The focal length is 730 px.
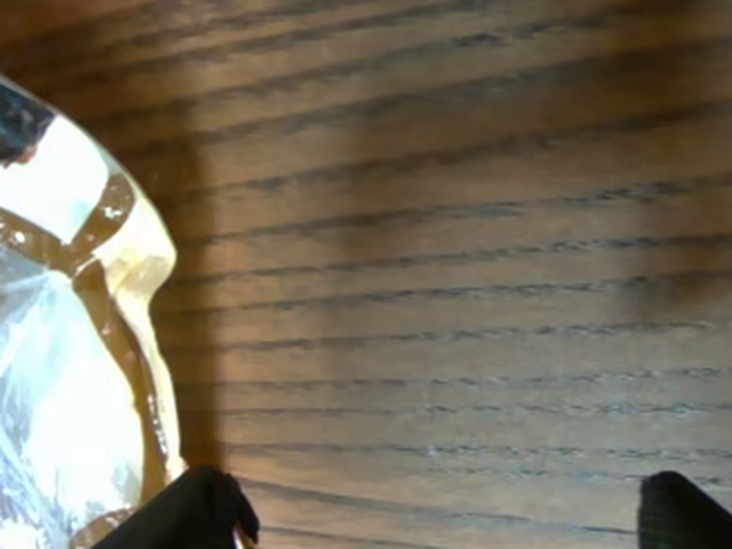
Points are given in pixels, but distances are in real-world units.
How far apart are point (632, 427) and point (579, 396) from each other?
0.034 feet

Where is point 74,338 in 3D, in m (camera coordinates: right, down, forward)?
(-0.048, 0.010, 0.129)

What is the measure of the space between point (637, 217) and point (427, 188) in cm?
3.2

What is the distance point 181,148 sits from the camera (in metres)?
0.12

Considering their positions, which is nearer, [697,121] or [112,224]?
[697,121]

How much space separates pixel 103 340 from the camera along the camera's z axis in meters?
0.13

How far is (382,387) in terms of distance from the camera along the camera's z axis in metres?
0.13

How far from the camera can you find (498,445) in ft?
0.42

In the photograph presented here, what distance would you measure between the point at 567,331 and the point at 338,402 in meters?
0.04

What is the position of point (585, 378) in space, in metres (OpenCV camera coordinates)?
(0.036, 0.017, 0.117)

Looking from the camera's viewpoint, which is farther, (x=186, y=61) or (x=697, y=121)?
(x=186, y=61)

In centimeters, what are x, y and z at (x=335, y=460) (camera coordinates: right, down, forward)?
(-0.5, 3.5, 14.0)

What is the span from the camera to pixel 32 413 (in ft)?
0.46

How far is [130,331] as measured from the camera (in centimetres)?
12.9

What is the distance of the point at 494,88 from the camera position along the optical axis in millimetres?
103

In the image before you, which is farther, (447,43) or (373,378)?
(373,378)

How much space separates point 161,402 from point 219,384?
0.036 ft

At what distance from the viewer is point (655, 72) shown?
0.10 meters

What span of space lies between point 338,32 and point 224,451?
0.09 meters

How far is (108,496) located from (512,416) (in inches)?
3.05

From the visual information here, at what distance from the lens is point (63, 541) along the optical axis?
0.15 metres
